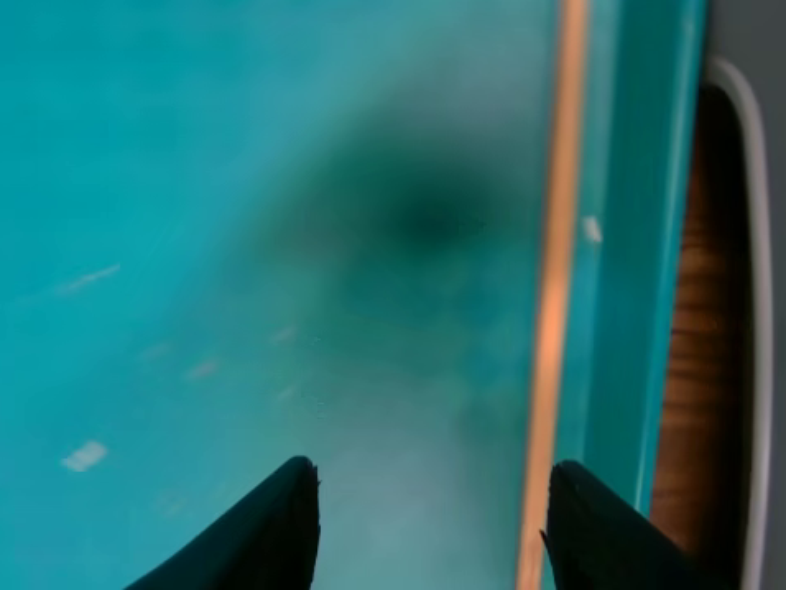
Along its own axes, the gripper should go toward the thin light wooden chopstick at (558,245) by 1.3 inches to the right and 0.9 inches up.
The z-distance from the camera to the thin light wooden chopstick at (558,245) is 5.6 inches.
